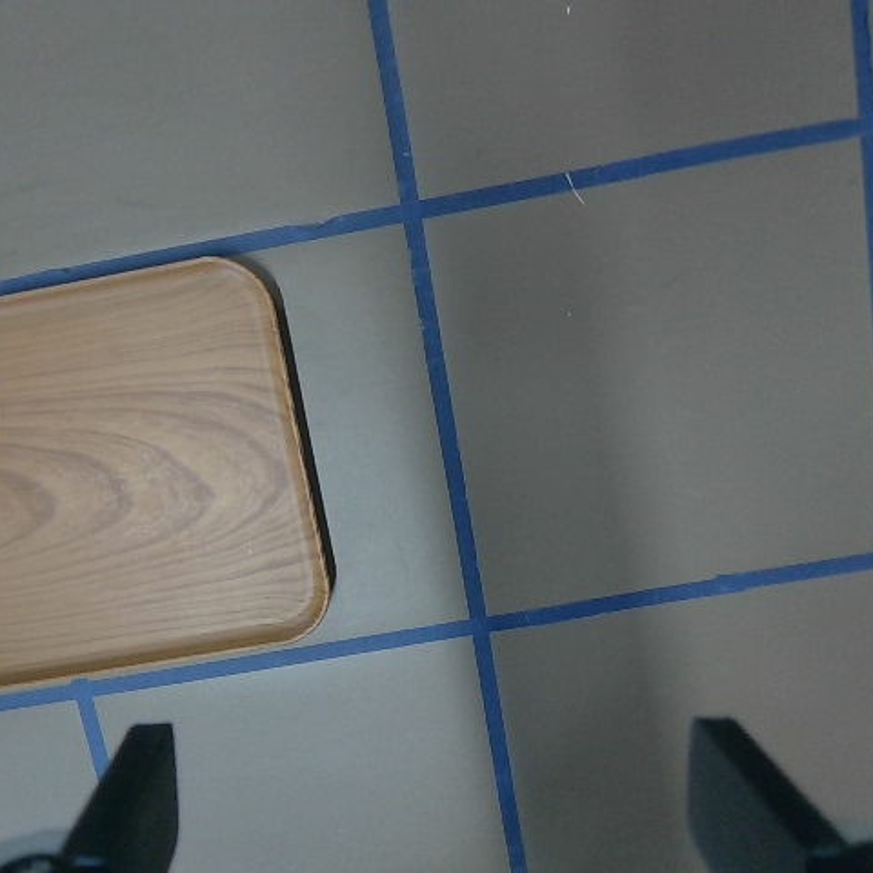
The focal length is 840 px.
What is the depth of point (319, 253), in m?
0.457
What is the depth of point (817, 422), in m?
0.469
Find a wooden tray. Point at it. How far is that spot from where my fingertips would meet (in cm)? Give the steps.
Where the fingertips would meet: pixel (426, 741), depth ≈ 16.0 cm
Wooden tray: pixel (42, 482), depth ≈ 48.3 cm
Ahead = object depth - fingertip depth = 48.3 - 16.0 = 32.3 cm
Right of the fingertips ≈ -19.6 cm
Down from the fingertips ≈ -3.1 cm
Straight-line distance = √(ahead² + right² + down²) = √(32.3² + (-19.6)² + (-3.1)²) = 37.9 cm
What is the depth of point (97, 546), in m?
0.489
